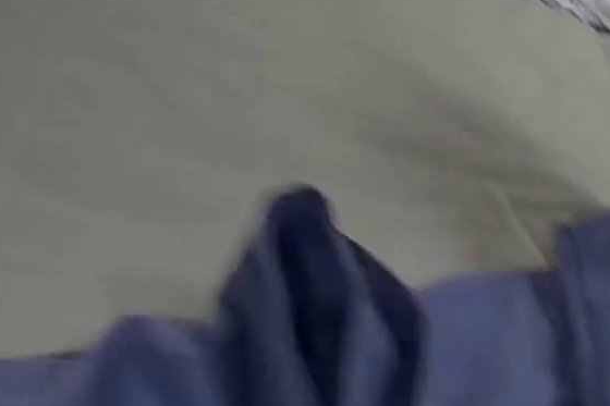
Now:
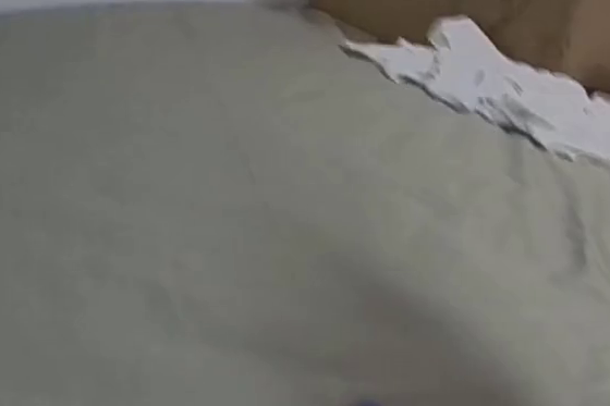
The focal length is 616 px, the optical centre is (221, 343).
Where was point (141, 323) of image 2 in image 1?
[311, 122]
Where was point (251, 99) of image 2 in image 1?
out of view
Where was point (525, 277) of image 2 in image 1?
out of view
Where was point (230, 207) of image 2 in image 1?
[367, 47]
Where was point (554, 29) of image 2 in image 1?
out of view
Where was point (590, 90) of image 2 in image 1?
out of view
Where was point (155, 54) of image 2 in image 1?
out of view
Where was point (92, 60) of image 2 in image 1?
out of view
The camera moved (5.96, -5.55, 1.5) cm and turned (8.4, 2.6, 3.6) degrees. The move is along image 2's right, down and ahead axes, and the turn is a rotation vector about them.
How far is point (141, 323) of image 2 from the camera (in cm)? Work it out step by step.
In image 1: (311, 122)
Lens distortion: too large to triangulate
Estimated depth ≈ 27.4 cm
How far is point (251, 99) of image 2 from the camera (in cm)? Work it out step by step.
In image 1: out of view, so can't triangulate
Estimated depth ≈ 53.3 cm
